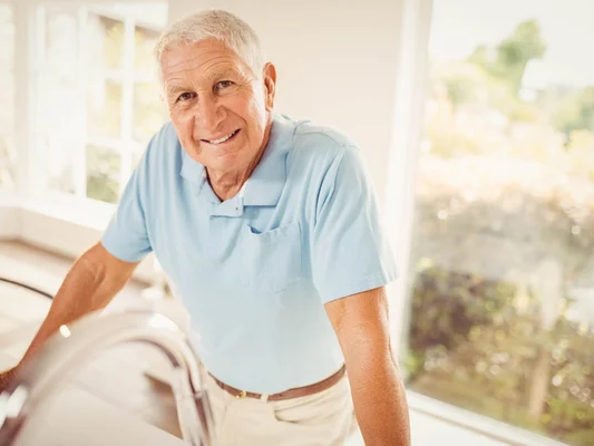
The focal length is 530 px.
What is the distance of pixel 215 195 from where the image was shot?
1.17 m

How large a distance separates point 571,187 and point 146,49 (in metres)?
3.00

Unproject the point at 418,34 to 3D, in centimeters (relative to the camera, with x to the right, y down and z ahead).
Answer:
(46, -71, 199)

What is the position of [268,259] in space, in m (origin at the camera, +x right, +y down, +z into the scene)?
(-0.06, 0.07, 1.07)

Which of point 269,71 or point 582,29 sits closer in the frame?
point 269,71

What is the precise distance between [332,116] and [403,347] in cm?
108

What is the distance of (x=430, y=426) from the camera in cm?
213

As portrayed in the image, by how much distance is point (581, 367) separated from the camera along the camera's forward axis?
80.4 inches

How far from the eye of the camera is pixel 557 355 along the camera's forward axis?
82.0 inches

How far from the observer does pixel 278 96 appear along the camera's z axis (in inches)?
88.8

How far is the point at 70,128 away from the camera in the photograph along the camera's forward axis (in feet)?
14.2

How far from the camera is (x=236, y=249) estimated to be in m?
1.12

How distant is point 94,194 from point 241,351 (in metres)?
3.59

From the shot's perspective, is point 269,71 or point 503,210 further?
point 503,210

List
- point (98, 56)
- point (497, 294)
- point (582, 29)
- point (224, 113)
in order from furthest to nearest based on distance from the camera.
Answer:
point (98, 56) → point (497, 294) → point (582, 29) → point (224, 113)

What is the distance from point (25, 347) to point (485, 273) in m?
2.41

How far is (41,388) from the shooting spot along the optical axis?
51cm

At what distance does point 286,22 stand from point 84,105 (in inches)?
103

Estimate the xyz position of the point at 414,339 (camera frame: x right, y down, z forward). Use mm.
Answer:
(533, 530, 2396)

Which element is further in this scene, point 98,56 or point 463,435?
point 98,56

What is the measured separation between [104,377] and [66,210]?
2.24 m

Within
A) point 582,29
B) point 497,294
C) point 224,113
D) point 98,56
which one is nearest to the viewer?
point 224,113

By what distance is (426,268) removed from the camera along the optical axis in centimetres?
227
